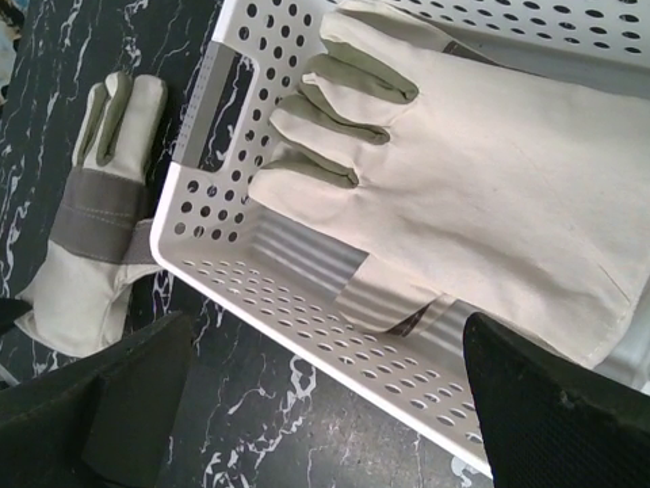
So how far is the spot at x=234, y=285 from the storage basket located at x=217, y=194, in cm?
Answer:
Roughly 7.0 cm.
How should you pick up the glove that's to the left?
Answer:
Pinch a fold of its fabric.
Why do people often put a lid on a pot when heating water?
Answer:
A lid keeps heat in, so the water boils sooner.
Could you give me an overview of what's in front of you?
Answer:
A white plastic basket with round holes sits on a black surface with white marble-like veins. Pale fabric work gloves lie in the basket, and another glove with a grey band lies outside it on the left. Two dark gripper fingers show at the bottom of the view.
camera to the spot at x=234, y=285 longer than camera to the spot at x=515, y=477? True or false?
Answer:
True.
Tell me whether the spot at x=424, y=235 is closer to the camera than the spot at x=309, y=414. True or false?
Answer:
True.
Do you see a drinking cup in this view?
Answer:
No, there is no drinking cup in view.
